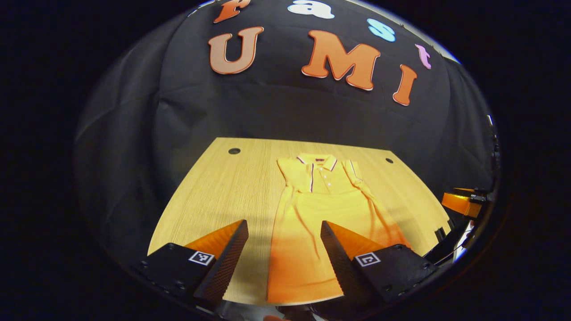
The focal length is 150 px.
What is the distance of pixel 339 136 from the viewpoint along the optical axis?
71.1 cm

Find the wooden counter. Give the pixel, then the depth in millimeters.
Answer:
(223, 187), 407 millimeters

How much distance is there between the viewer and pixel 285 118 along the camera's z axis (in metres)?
0.66

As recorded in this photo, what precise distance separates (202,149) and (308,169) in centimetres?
60.6

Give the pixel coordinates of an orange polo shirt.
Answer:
(319, 210)

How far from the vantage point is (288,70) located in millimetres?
484

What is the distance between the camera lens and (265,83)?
52.7cm

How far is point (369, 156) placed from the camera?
0.67 m

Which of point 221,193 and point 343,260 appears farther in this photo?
point 221,193

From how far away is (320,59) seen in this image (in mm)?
433

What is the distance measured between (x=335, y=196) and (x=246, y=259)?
0.30m

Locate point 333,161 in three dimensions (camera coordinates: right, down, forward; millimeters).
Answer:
(196, -8, 553)

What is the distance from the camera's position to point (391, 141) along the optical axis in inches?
28.13

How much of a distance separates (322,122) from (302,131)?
11.4cm

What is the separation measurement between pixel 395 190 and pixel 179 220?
2.482 ft

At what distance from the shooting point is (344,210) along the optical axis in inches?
13.48

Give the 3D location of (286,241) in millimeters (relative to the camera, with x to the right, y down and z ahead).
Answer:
(3, 195, 268)

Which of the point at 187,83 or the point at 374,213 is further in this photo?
the point at 187,83
